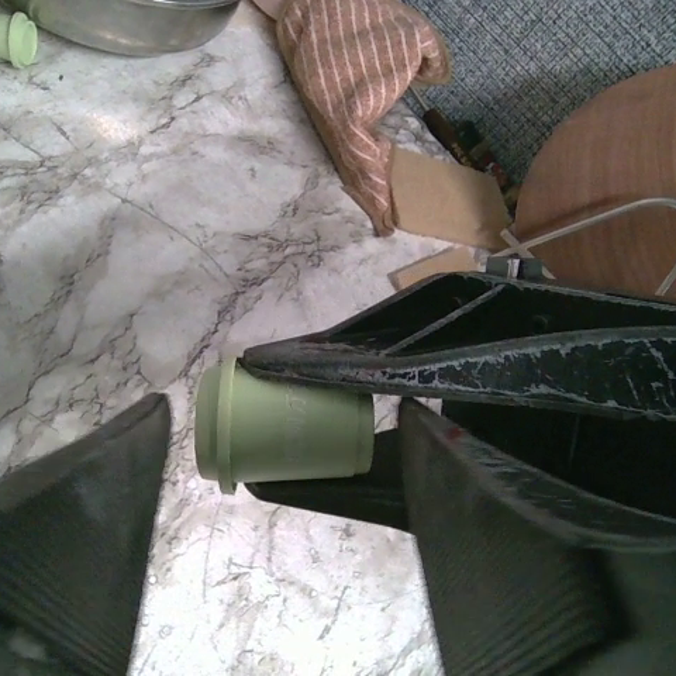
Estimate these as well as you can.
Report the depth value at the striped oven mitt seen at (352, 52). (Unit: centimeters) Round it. Relative to the camera, the striped oven mitt sits at a depth of 48 centimeters.
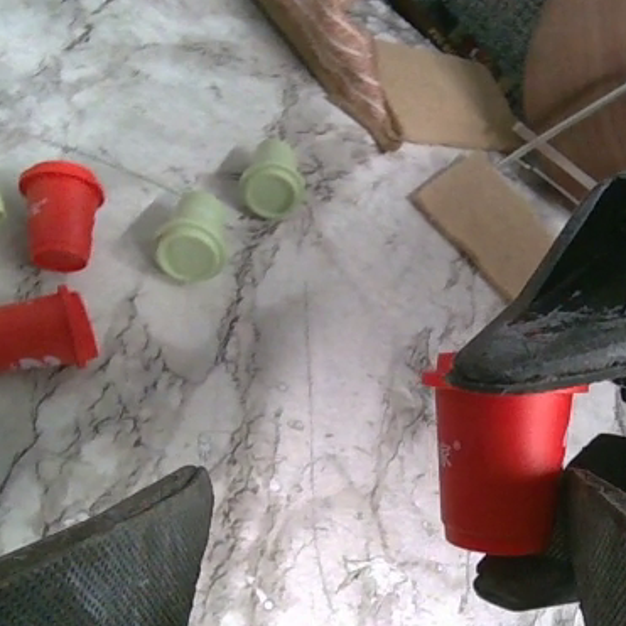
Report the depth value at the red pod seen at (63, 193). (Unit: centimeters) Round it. Relative to the camera, the red pod seen at (63, 193) sits at a depth of 30 centimeters.
